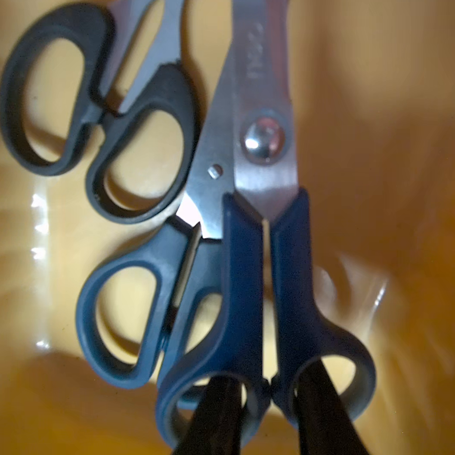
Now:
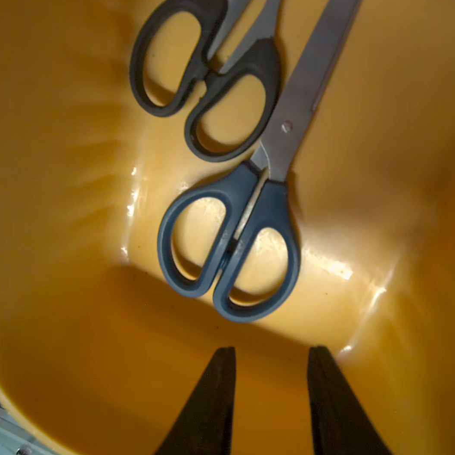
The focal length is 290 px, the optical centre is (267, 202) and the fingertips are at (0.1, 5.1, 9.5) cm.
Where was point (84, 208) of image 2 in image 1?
out of view
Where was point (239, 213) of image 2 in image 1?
[171, 281]
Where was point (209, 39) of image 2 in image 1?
[97, 71]
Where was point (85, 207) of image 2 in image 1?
out of view
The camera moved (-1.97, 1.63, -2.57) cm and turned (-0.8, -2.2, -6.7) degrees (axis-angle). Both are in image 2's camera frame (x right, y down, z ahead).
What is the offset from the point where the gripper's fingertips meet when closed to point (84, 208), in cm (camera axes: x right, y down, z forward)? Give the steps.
In image 1: out of view, so can't triangulate
Depth by eye ≈ 12.3 cm
Right of the camera = (x − centre x) × depth ÷ focal length = (84 − 267) × 12.3 ÷ 290 = -7.8 cm
Down from the camera = (y − centre y) × depth ÷ focal length = (208 − 202) × 12.3 ÷ 290 = 0.3 cm
Offset = (right, down, depth) − fingertips = (-7.8, 0.3, 12.3) − (0.1, 5.1, 9.5) = (-7.9, -4.8, 2.8) cm
Between the fingers? no
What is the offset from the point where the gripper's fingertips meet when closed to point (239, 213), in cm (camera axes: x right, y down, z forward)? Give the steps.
In image 1: (171, 281)
Lens distortion: small
With the camera's turn undone = (171, 281) rotated by (0.8, 2.2, 6.7) degrees = (175, 265)
Shift in x = 175 − 239 = -64 px
Pixels from centre = 175 − 267 = -92 px
Depth = (focal length × move right − pixels from centre × move ahead) ÷ shift = (290 × (-1.97) − (-92) × (-2.57)) ÷ (-64) = (-571.3 − 236.44) ÷ (-64) = -807.74 ÷ (-64) = 12.6 cm
Right of the camera = (x − centre x) × depth ÷ focal length = (239 − 267) × 12.6 ÷ 290 = -1.2 cm
Down from the camera = (y − centre y) × depth ÷ focal length = (213 − 202) × 12.6 ÷ 290 = 0.5 cm
Offset = (right, down, depth) − fingertips = (-1.2, 0.5, 12.6) − (0.1, 5.1, 9.5) = (-1.3, -4.6, 3.1) cm
Between the fingers? no
